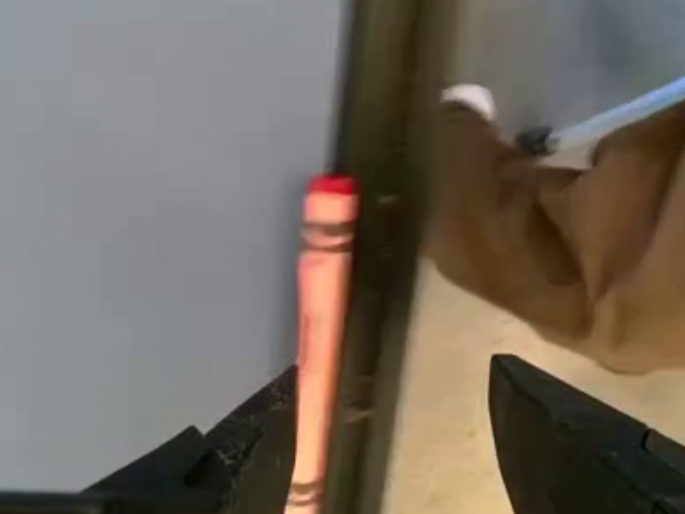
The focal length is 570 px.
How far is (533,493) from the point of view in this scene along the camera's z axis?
0.272 ft

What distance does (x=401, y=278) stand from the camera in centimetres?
12.7

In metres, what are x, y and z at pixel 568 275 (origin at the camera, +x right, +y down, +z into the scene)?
(0.054, 0.005, 0.137)

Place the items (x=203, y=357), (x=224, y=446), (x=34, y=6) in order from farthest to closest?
1. (x=203, y=357)
2. (x=34, y=6)
3. (x=224, y=446)

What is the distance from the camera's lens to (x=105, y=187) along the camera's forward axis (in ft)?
0.383

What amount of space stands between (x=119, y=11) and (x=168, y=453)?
86 millimetres

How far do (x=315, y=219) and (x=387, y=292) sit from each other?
2.5 cm

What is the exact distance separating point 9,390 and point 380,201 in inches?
3.66

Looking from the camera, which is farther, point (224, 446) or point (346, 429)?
point (346, 429)

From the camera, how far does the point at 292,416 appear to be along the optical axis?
9.4 cm

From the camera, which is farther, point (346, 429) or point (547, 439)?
point (346, 429)

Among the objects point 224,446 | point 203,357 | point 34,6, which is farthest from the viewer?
point 203,357

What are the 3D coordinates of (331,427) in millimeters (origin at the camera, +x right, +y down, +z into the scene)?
(-3, 41, 132)

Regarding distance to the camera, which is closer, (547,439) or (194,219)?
(547,439)

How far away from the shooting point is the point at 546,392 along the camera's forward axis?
8.4cm

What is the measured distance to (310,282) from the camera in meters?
0.119

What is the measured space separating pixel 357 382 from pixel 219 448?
0.067m

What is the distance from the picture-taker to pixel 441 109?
0.119 meters

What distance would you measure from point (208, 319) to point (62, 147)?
0.153 ft

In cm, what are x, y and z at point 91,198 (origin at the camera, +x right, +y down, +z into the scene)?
(-5.2, -1.2, 11.7)

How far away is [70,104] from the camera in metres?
0.112

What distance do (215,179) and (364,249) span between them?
0.115 ft

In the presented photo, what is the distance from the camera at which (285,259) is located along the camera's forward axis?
4.95 inches
